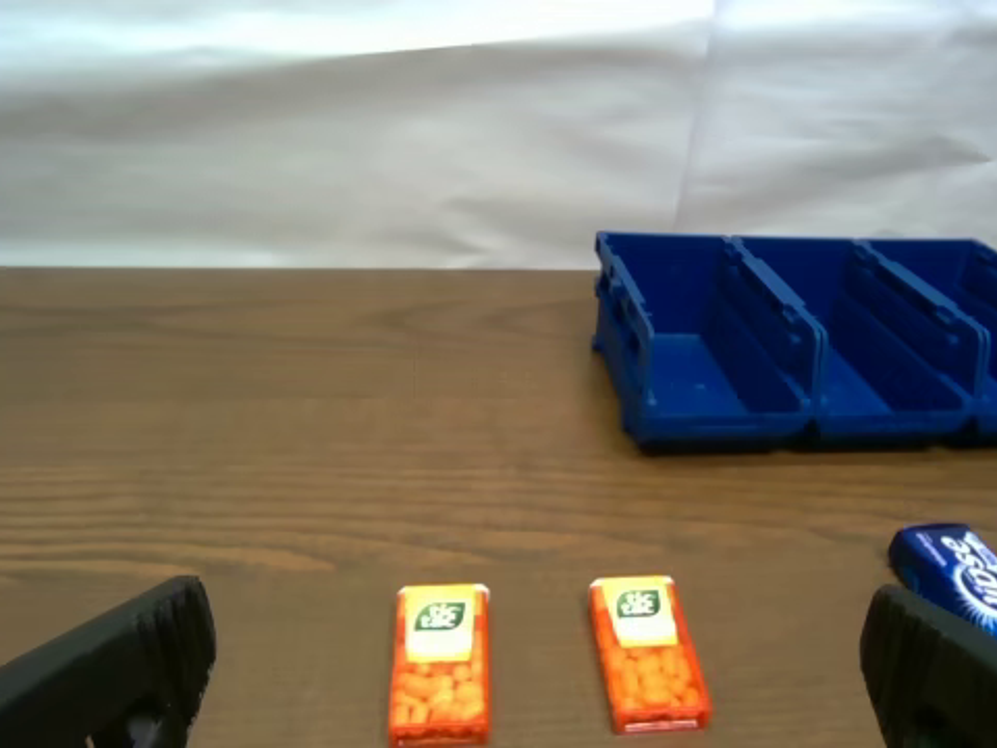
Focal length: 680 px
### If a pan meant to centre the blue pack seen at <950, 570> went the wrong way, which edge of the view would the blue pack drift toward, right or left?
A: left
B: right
B

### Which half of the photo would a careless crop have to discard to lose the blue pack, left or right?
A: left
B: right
B

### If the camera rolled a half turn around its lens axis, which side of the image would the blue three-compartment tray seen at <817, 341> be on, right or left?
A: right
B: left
B

